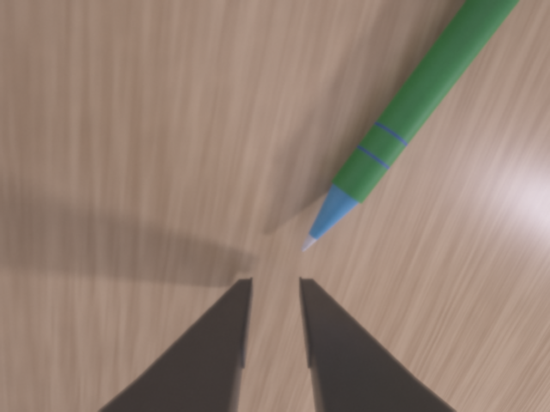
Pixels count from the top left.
Input: gripper-frame offset to the spot at [415, 221]?
Output: right by 4.3 cm, up by 1.4 cm, forward by 1.6 cm
Input: fingertips to the pen near [410, 108] under 14 cm? Reply YES or NO.
Output: YES
Input: Move the end effector until it points at the spot at [436, 203] — how far in each direction, sideways and vertical?
Output: right by 5.0 cm, up by 1.9 cm
Input: From the hand camera, give the spot at [518, 302]'s vertical offset from the gripper centerline.
Output: down by 2.9 cm
